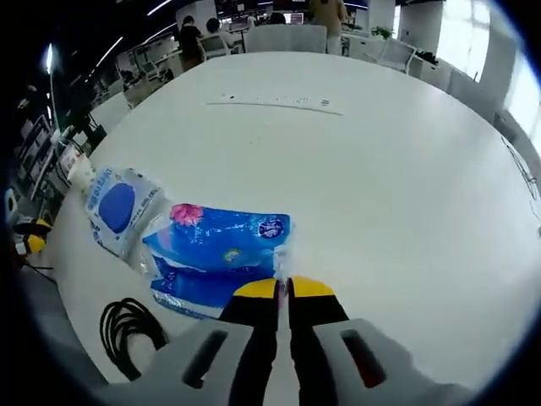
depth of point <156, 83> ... 292.0 cm
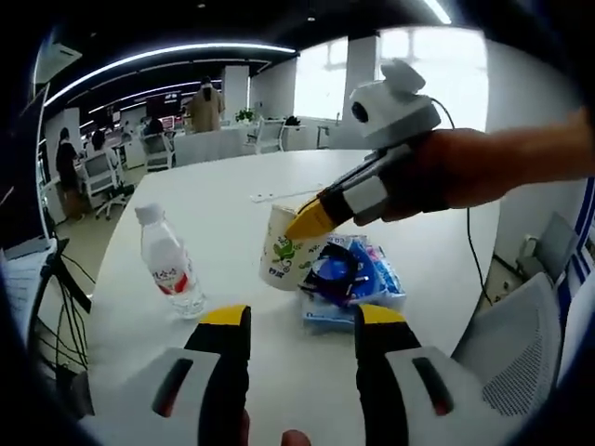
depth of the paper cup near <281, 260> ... 19.3 cm
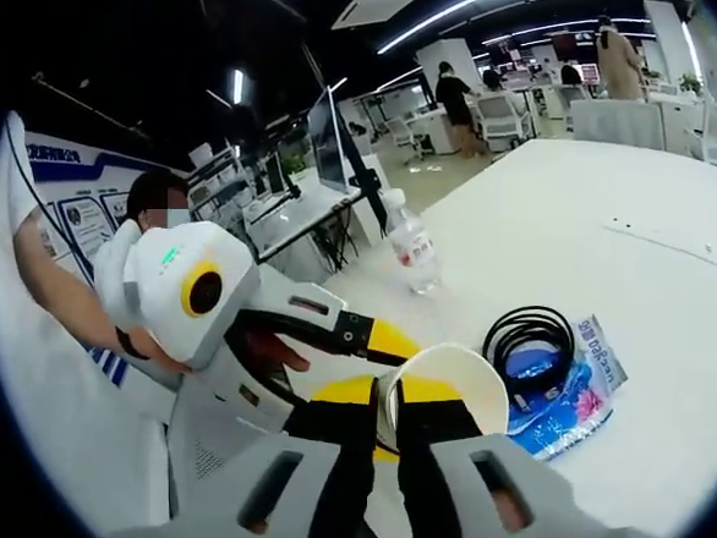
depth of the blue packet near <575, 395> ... 15.3 cm
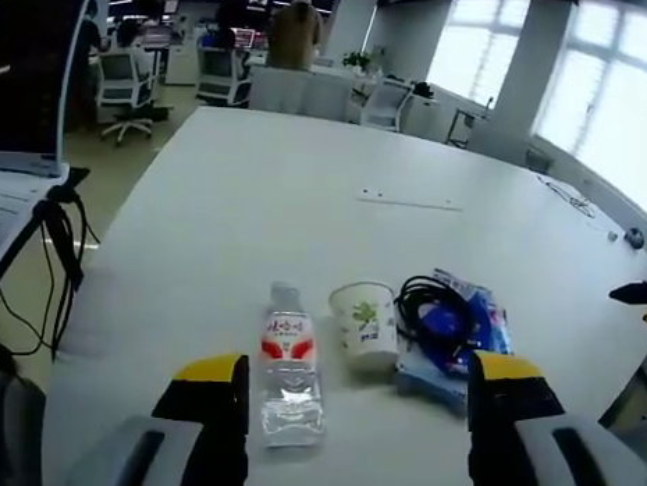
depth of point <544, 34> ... 181.7 cm
